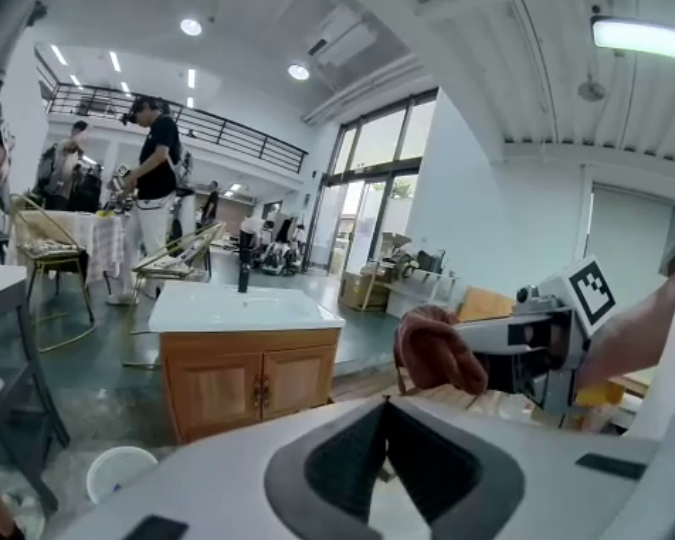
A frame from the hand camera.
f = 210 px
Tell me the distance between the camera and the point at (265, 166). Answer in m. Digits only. 5.8
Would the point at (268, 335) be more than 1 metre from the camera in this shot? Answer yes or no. No.
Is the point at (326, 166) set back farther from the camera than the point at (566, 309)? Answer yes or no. Yes.
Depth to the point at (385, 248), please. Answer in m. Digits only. 2.9
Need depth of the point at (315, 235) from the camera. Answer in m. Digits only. 5.4
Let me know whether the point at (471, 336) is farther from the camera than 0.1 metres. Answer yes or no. Yes.
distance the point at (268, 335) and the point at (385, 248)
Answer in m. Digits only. 2.5
